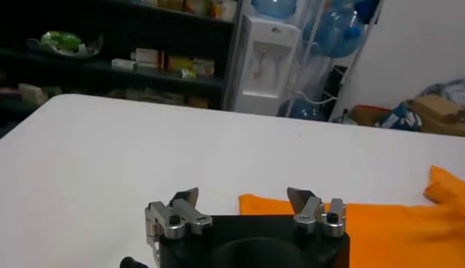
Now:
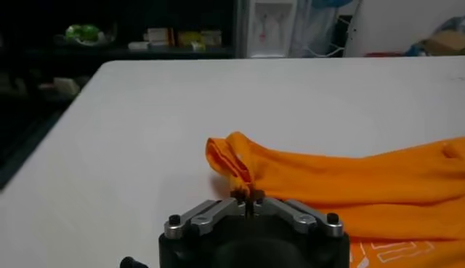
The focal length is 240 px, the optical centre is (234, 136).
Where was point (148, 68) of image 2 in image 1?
[112, 111]
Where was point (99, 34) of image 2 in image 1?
[81, 45]
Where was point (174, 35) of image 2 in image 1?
[164, 58]
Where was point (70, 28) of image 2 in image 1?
[48, 34]
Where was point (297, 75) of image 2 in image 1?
[305, 146]
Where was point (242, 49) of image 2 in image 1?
[234, 85]
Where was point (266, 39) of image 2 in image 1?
[260, 78]
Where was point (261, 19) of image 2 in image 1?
[258, 57]
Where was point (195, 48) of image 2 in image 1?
[185, 76]
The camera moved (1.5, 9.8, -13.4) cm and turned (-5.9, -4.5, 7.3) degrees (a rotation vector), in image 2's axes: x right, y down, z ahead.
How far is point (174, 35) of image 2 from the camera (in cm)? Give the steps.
Match in image 1: (164, 58)
Lens distortion: small
With the camera's turn undone = (164, 58) rotated by (5.9, 4.5, -7.3) degrees = (171, 40)
Parallax in y = 40 - 35 = 5 px, too small to triangulate
Estimated depth ~ 173.8 cm
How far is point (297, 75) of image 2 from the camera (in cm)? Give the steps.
Match in image 1: (305, 146)
Lens distortion: small
With the camera's turn undone = (305, 146) rotated by (5.9, 4.5, -7.3) degrees = (325, 111)
Parallax in y = 111 - 75 = 36 px
Pixels from centre = 111 - 136 = -25 px
Depth = (focal length * move down - pixels from centre * move ahead) / parallax = (240 * 9.8 - (-25) * (-13.4)) / 36 = (2352 - 335) / 36 = 2017 / 36 = 56.0 cm
